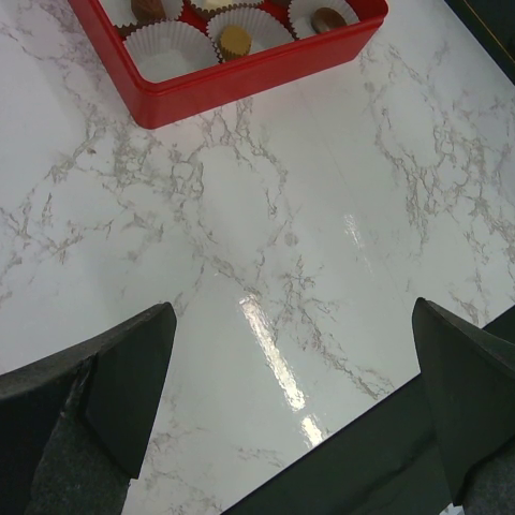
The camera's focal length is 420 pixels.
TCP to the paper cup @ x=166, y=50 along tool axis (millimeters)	284
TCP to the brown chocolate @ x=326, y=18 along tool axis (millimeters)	368
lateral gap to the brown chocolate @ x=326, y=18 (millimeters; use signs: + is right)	33
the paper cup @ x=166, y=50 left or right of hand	left
